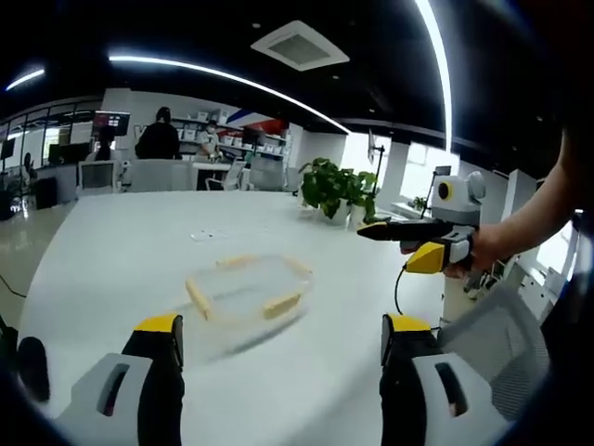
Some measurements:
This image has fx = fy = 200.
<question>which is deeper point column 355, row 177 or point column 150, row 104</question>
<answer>Point column 150, row 104</answer>
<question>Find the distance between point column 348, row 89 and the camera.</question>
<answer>About 3.21 metres</answer>
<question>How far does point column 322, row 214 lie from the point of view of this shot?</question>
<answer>About 0.92 metres</answer>
